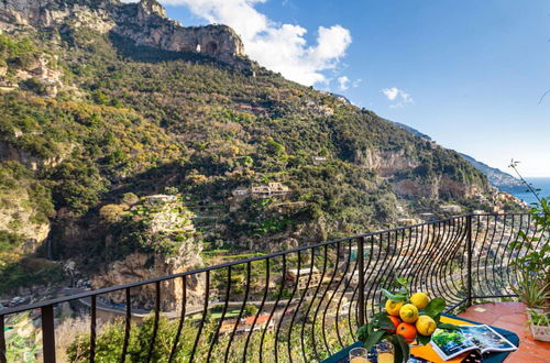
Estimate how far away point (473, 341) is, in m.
1.068
